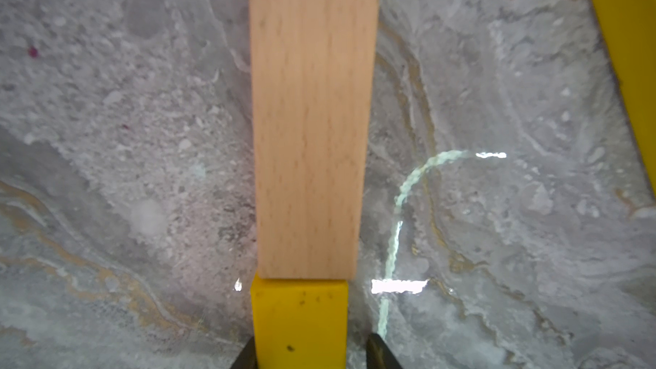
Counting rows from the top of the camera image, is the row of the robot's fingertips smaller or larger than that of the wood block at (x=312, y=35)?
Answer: Larger.
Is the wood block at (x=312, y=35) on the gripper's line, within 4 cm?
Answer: No.
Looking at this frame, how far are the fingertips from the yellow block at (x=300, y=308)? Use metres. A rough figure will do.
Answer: 0.03 m.
